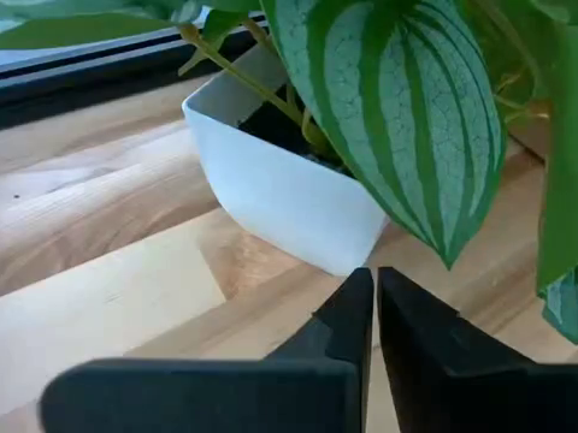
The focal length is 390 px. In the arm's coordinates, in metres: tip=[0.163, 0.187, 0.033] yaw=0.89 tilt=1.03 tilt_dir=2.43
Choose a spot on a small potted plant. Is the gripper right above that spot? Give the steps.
Small potted plant: at (400, 79)
Spot straight below the gripper: (374, 287)
Error right in the image ~ 0.000 m
Error up in the image ~ 0.016 m
Image right, in the arm's axes = (cos(yaw), sin(yaw)) = (cos(0.89), sin(0.89)) = (0.629, 0.777)
Image up, in the arm's axes = (-sin(yaw), cos(yaw)) = (-0.777, 0.629)
Move = error right * image right + error up * image up = 0.000 * (0.629, 0.777) + 0.016 * (-0.777, 0.629) = (-0.012, 0.010) m
Target = tip + move = (0.163, 0.187) + (-0.012, 0.010) = (0.151, 0.197) m
Length of the move = sqrt((-0.012)**2 + 0.010**2) = 0.016 m
Lined up (within 0.02 m)? 0.016 < 0.02, so yes
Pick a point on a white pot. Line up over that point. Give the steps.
White pot: at (295, 203)
Spot straight below the gripper: (374, 287)
Error right in the image ~ -0.025 m
Error up in the image ~ 0.042 m
Image right, in the arm's axes = (cos(yaw), sin(yaw)) = (cos(0.89), sin(0.89)) = (0.629, 0.777)
Image up, in the arm's axes = (-sin(yaw), cos(yaw)) = (-0.777, 0.629)
Move = error right * image right + error up * image up = -0.025 * (0.629, 0.777) + 0.042 * (-0.777, 0.629) = (-0.048, 0.007) m
Target = tip + move = (0.163, 0.187) + (-0.048, 0.007) = (0.115, 0.194) m
Length of the move = sqrt((-0.048)**2 + 0.007**2) = 0.049 m
Already lined up (within 0.02 m)? 0.049 >= 0.02, so no
